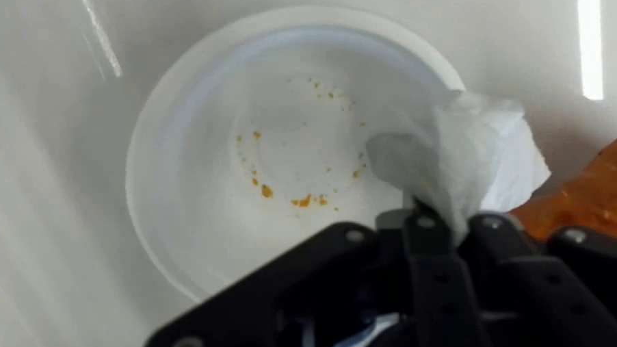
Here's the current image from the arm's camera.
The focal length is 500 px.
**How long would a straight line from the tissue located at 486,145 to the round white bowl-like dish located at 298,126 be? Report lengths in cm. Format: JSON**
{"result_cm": 13.8}

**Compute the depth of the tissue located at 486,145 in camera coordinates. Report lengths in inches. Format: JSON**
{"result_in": 5.5}

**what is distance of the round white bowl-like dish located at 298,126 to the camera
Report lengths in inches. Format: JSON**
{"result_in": 10.5}

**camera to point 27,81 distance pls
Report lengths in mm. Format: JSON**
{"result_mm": 242}

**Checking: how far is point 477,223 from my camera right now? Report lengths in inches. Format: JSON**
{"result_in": 5.0}

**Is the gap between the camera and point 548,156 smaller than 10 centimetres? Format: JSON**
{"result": false}

